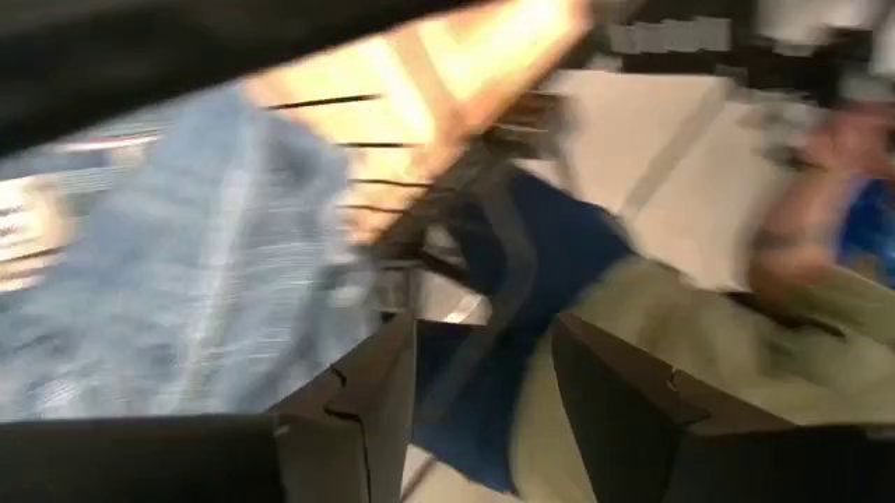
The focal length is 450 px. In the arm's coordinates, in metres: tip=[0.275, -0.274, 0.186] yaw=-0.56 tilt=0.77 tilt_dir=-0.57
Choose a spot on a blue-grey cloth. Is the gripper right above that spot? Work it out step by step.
Blue-grey cloth: pixel (193, 309)
Spot straight below the gripper: (215, 201)
Offset right in the image ≈ -0.021 m
Offset up in the image ≈ -0.058 m
Image right, in the arm's axes = (cos(yaw), sin(yaw)) = (cos(-0.56), sin(-0.56)) = (0.847, -0.531)
Image up, in the arm's axes = (-sin(yaw), cos(yaw)) = (0.531, 0.847)
Move = offset right · image right + offset up · image up = -0.021 · (0.847, -0.531) + (-0.058) · (0.531, 0.847) = (-0.049, -0.038) m
New position = tip + move = (0.275, -0.274) + (-0.049, -0.038) = (0.226, -0.312) m
Distance to move = √((-0.049)² + (-0.038)²) = 0.062 m
Lined up (within 0.02 m)? 0.062 ≥ 0.02, so no
